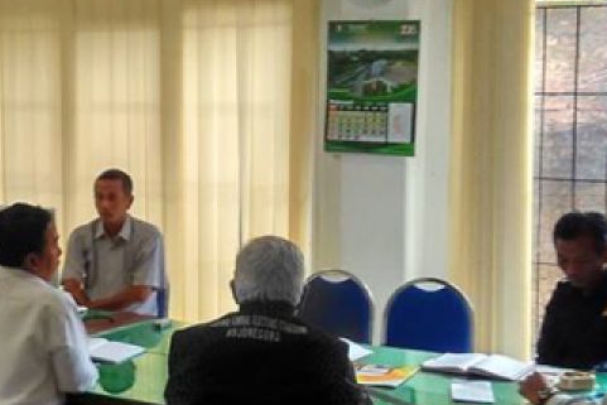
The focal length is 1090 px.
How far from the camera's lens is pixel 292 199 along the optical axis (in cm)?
537

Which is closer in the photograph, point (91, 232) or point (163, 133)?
point (91, 232)

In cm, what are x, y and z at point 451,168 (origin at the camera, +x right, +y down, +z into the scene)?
(65, -16, 504)

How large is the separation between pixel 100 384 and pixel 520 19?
2570 mm

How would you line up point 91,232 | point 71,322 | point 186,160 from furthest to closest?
point 186,160
point 91,232
point 71,322

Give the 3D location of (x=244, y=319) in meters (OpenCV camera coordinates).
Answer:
(-0.14, 0.27, 2.54)

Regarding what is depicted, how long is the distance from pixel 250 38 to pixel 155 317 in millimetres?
1716

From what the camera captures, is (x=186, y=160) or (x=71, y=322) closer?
(x=71, y=322)

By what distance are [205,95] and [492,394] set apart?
2.82 m

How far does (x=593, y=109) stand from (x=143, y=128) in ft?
7.41

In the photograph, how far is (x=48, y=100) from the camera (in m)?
6.05

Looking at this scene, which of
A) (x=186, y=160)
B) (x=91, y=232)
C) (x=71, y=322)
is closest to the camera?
(x=71, y=322)

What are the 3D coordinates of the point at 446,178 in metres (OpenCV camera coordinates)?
(0.63, -0.11, 5.09)

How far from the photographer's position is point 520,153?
488 cm

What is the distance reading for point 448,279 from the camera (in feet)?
16.8

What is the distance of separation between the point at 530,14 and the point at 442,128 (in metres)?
0.64

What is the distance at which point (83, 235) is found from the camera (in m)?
4.64

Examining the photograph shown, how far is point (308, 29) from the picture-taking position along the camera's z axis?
207 inches

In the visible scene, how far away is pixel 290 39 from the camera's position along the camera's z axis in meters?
5.31

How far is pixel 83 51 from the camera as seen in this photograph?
232 inches

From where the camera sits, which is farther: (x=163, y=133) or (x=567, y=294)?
(x=163, y=133)

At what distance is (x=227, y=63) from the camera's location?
5525mm

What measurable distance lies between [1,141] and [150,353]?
118 inches
